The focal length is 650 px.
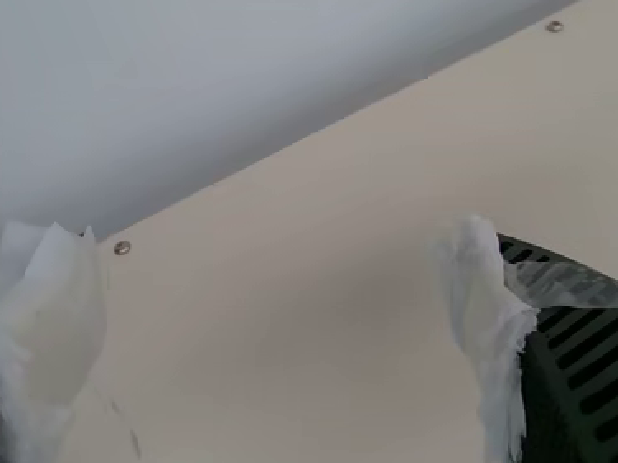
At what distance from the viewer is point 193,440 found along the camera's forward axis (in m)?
0.403

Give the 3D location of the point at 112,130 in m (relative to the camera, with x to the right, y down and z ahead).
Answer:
(-0.159, -0.081, 0.527)

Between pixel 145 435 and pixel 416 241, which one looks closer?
pixel 145 435

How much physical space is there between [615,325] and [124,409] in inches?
15.29

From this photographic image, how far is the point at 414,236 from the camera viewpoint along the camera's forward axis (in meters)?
0.476

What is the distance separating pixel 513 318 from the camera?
0.320ft

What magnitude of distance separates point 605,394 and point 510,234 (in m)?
0.391

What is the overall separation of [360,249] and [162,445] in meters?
0.193

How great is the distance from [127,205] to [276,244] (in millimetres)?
161

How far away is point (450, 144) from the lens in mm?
532

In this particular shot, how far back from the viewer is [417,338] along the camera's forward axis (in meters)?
0.421

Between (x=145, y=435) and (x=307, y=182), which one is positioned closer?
(x=145, y=435)

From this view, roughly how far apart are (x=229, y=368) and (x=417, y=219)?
0.581 ft

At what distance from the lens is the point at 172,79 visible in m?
0.523

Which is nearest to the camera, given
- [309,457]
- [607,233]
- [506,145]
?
[309,457]

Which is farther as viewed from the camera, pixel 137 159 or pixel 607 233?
pixel 137 159

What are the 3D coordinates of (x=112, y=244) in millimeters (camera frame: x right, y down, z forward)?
(-160, 11, 529)

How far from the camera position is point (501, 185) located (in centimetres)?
49.3

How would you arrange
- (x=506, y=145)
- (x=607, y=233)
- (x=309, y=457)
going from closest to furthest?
(x=309, y=457), (x=607, y=233), (x=506, y=145)

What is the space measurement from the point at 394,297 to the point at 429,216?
7.7 cm

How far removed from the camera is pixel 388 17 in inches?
22.69

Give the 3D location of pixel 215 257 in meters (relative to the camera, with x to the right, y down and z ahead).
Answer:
(-0.072, 0.021, 0.498)

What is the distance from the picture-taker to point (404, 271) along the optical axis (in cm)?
45.8
